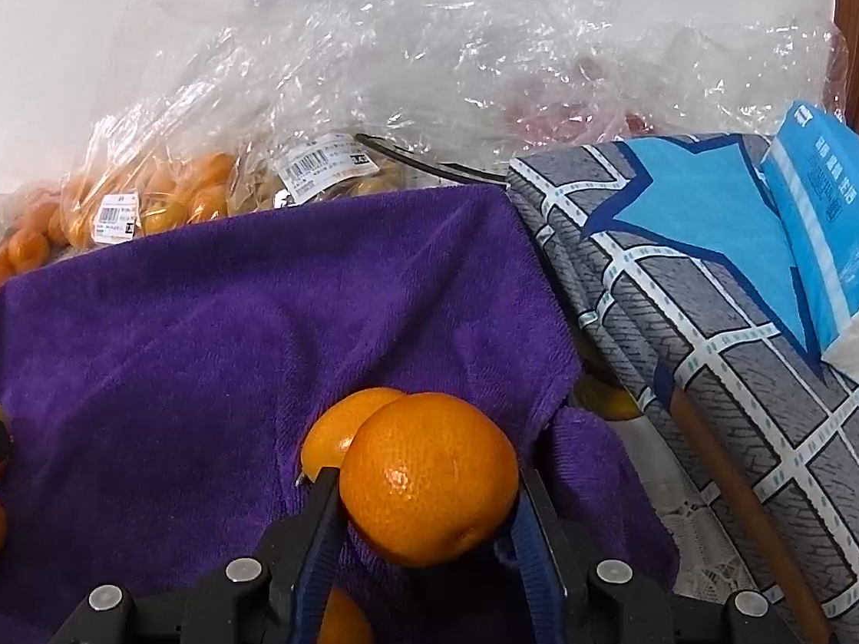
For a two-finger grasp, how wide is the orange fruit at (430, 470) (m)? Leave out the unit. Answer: 0.04
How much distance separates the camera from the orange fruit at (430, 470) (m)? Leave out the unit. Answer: 0.10
